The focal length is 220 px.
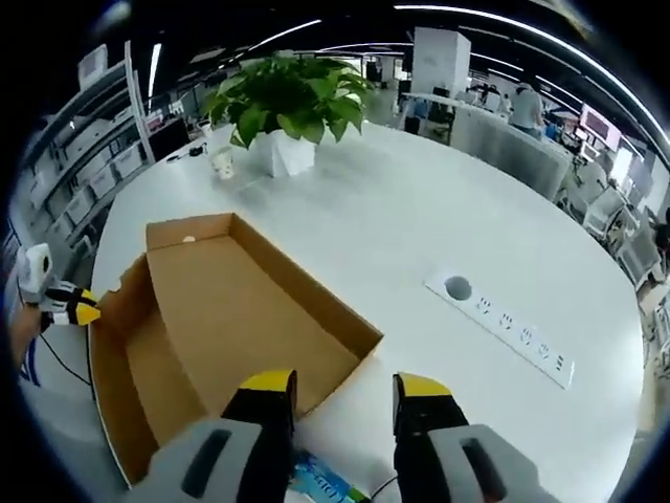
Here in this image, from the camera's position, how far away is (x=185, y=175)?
0.594m

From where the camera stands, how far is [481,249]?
32.8cm

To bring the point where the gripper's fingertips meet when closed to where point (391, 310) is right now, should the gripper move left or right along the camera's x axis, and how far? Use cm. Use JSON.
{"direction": "right", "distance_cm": 4.5}

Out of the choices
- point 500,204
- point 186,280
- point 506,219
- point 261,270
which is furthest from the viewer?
point 500,204

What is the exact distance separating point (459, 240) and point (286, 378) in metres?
0.349

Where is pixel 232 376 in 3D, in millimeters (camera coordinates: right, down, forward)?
(-91, 86, 148)

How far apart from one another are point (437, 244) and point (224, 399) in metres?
0.345

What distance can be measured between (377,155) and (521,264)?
465 millimetres

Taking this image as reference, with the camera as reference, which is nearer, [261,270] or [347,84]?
[261,270]

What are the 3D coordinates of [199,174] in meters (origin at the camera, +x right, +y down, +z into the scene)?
(-0.487, -0.321, 0.572)

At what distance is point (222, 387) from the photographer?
5.29 inches

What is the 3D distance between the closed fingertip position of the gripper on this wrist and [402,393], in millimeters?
49

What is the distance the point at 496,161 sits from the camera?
2.005 m

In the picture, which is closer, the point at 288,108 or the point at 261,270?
the point at 261,270

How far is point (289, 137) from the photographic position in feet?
1.327

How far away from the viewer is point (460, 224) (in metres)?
0.368

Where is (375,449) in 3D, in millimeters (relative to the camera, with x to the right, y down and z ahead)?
(30, 175, 164)

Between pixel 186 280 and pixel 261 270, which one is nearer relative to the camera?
pixel 186 280

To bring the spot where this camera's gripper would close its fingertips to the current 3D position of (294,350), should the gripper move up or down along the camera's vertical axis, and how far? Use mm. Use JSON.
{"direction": "down", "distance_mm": 23}

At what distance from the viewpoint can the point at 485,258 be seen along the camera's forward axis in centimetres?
31.6

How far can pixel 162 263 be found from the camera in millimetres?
213

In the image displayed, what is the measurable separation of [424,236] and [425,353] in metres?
0.197

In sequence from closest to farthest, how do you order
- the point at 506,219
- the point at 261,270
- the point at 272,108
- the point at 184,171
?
the point at 261,270
the point at 272,108
the point at 506,219
the point at 184,171

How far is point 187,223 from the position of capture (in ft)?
0.869

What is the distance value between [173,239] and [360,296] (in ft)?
0.935

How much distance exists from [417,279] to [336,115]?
35.9 centimetres

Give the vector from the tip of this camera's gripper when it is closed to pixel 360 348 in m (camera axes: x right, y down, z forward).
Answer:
(0.005, 0.024, 0.088)
